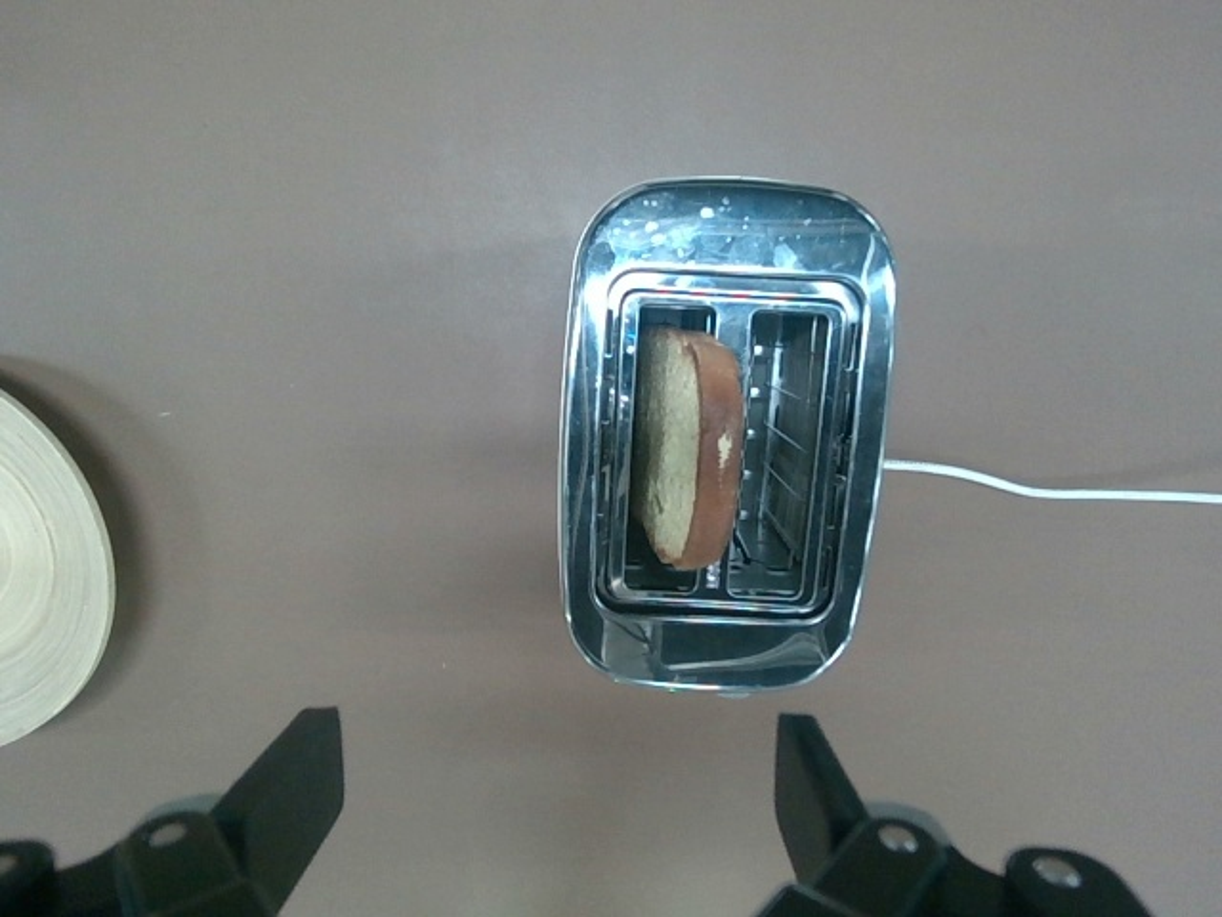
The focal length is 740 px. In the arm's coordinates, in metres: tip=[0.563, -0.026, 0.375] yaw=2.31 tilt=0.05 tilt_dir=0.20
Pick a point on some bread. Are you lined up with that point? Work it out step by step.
Bread: at (686, 469)
Going straight down, the gripper lands at: (600, 518)
Gap right in the picture ≈ 0.039 m
Gap up in the picture ≈ 0.031 m
Picture right, in the arm's axes = (cos(yaw), sin(yaw)) = (cos(2.31), sin(2.31)) = (-0.674, 0.739)
Picture up, in the arm's axes = (-sin(yaw), cos(yaw)) = (-0.739, -0.674)
Move = gap right * picture right + gap up * picture up = 0.039 * (-0.674, 0.739) + 0.031 * (-0.739, -0.674) = (-0.049, 0.008) m
New position = tip + move = (0.563, -0.026) + (-0.049, 0.008) = (0.514, -0.018) m
Length of the move = sqrt((-0.049)^2 + 0.008^2) = 0.050 m
Lined up (within 0.02 m)? 0.050 >= 0.02, so no
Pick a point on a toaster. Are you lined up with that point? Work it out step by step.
Toaster: at (726, 251)
Going straight down, the gripper lands at: (600, 518)
Gap right in the picture ≈ 0.059 m
Gap up in the picture ≈ 0.125 m
Picture right, in the arm's axes = (cos(yaw), sin(yaw)) = (cos(2.31), sin(2.31)) = (-0.674, 0.739)
Picture up, in the arm's axes = (-sin(yaw), cos(yaw)) = (-0.739, -0.674)
Move = gap right * picture right + gap up * picture up = 0.059 * (-0.674, 0.739) + 0.125 * (-0.739, -0.674) = (-0.132, -0.041) m
New position = tip + move = (0.563, -0.026) + (-0.132, -0.041) = (0.431, -0.067) m
Length of the move = sqrt((-0.132)^2 + (-0.041)^2) = 0.138 m
Lined up (within 0.02 m)? 0.138 >= 0.02, so no
